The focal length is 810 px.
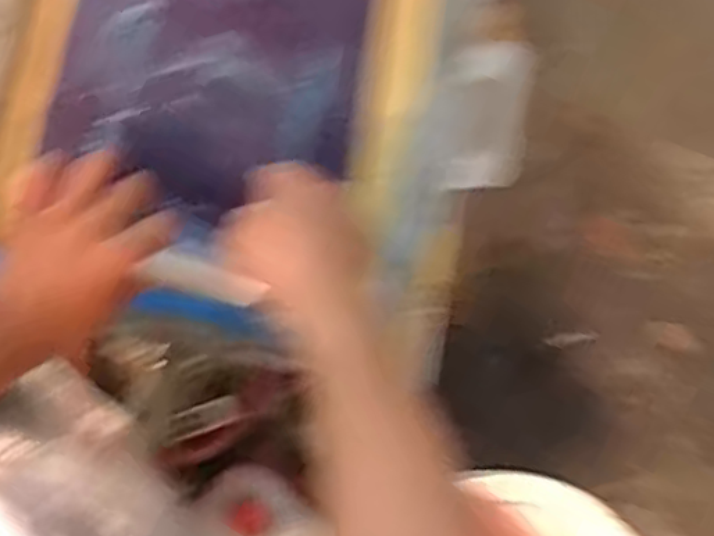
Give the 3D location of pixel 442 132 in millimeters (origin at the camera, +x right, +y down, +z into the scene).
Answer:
(64, -109, 650)

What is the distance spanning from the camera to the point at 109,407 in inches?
38.36

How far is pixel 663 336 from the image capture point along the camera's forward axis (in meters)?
1.427

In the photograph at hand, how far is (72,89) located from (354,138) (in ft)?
0.771

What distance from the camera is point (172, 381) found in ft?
3.273

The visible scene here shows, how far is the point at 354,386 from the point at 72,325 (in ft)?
0.579

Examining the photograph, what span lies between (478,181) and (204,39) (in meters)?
0.248

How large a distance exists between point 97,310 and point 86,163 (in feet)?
0.307

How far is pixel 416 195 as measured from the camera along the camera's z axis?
648 mm

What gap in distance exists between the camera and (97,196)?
48.1 cm

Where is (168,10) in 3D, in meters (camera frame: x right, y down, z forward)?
(-0.157, -0.215, 0.637)

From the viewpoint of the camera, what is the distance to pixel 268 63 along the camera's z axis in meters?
0.667

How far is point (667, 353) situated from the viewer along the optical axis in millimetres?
1423

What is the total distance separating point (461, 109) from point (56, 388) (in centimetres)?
62.2

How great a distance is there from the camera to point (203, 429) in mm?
1000

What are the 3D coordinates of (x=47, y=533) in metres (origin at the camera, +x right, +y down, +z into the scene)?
(-0.352, 0.299, 0.899)

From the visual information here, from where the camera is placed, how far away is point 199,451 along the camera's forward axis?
1003mm
